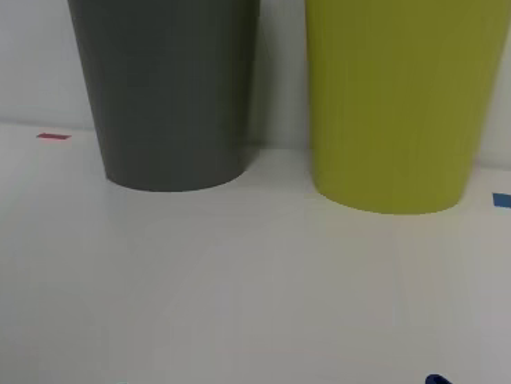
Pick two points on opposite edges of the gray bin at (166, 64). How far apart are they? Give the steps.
Actual size ≈ 16.9 cm
Opposite edges: (81, 63), (254, 68)
Size in the image = √((254 − 81)² + (68 − 63)²) = 173 px
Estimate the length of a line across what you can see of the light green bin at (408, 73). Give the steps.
Actual size ≈ 17.0 cm
Opposite edges: (308, 78), (496, 78)
Size in the image = 496 − 308 = 188 px
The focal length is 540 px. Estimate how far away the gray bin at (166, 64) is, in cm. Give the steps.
Depth = focal length × actual size / size in the image = 540 × 16.9 / 173 = 52.8 cm
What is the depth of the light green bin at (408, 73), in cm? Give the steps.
Depth = focal length × actual size / size in the image = 540 × 17.0 / 188 = 48.8 cm
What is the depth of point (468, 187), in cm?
59.1
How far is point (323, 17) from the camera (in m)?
0.466
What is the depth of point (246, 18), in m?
0.512
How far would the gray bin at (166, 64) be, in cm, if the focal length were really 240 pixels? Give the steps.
Depth = focal length × actual size / size in the image = 240 × 16.9 / 173 = 23.4 cm
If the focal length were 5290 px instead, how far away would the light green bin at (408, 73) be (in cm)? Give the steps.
Depth = focal length × actual size / size in the image = 5290 × 17.0 / 188 = 478.4 cm
